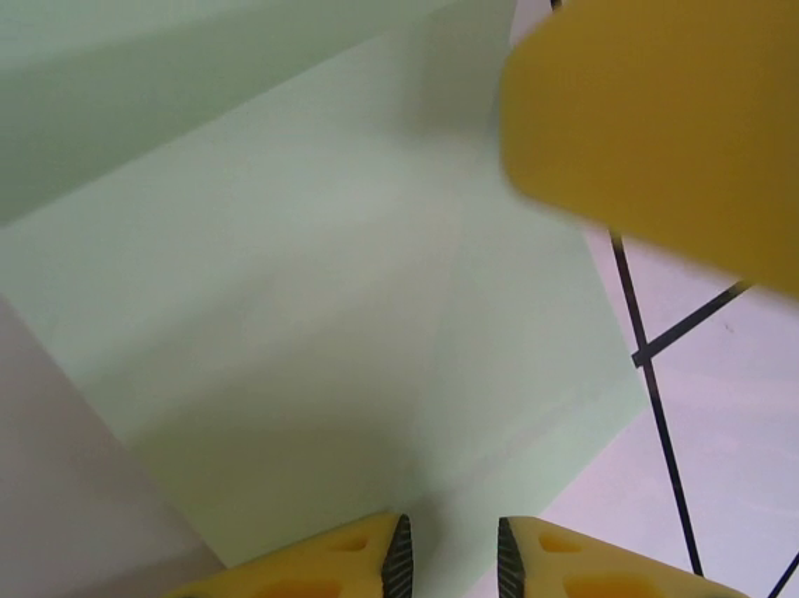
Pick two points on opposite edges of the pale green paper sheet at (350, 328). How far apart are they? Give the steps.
Physical span ~ 9.1 cm
Edges: (237, 109), (477, 574)
Span in the image = sqrt((477 - 237)**2 + (574 - 109)**2) = 523 px
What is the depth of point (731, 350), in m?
0.164
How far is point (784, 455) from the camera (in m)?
0.184
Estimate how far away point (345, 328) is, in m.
0.091
